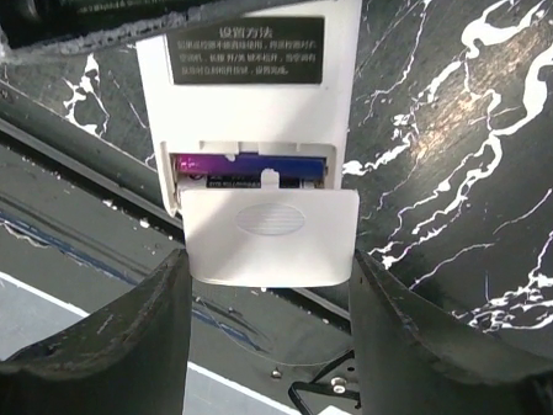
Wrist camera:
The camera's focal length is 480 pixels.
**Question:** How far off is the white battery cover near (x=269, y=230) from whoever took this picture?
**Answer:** 13.7 centimeters.

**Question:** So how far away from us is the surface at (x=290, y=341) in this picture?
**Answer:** 39.7 centimeters.

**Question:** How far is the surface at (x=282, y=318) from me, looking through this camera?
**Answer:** 38.2 centimeters.

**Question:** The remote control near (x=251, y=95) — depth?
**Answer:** 12.0 centimeters.

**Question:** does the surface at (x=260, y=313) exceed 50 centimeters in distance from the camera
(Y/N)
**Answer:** N.

